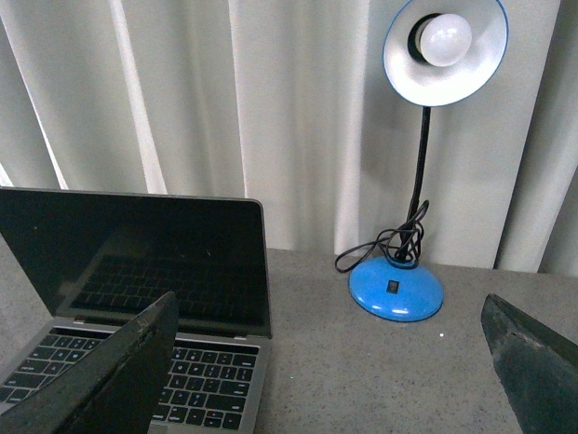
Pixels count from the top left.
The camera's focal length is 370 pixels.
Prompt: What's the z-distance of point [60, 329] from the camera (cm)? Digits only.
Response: 48.9

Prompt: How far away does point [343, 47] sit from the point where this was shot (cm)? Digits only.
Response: 49.5

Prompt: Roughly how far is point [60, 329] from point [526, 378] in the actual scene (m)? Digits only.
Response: 0.553

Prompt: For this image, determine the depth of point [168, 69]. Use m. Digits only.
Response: 0.539

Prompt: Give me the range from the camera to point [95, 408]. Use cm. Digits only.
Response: 6.6

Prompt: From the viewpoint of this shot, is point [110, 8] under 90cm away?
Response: yes

